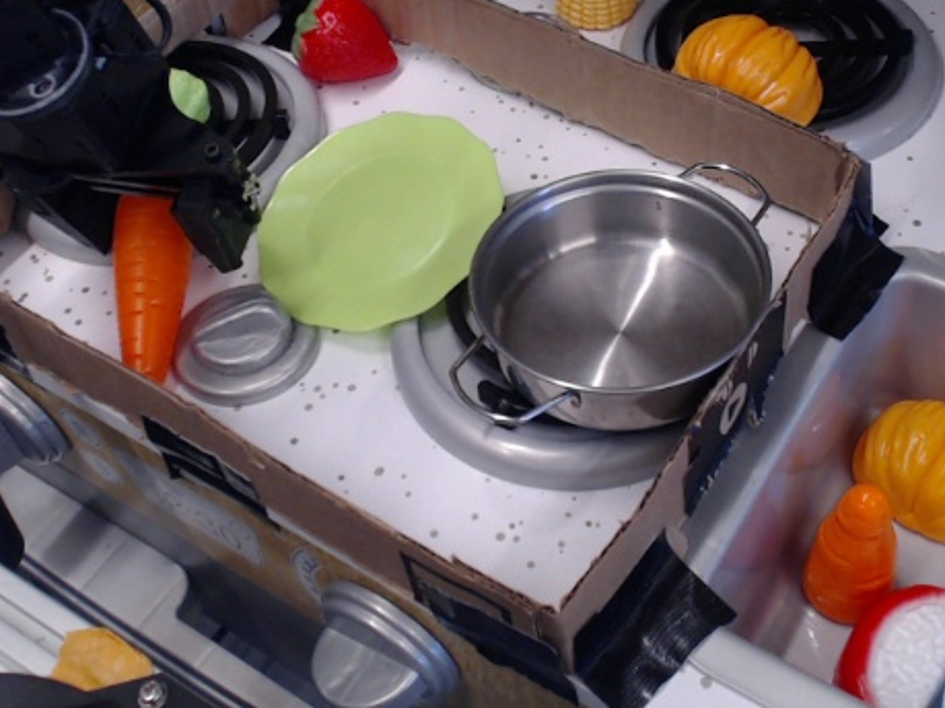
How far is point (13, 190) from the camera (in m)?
0.44
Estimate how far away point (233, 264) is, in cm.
45.2
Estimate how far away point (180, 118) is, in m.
0.42
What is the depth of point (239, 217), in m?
0.46
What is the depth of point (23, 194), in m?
0.44
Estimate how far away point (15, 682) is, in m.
0.27
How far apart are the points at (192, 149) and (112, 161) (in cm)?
2.6
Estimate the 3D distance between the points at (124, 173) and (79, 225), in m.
0.06
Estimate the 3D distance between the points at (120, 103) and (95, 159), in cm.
2.0
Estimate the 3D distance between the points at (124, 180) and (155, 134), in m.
0.03
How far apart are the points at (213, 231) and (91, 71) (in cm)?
6.8
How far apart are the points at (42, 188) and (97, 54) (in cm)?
7.0
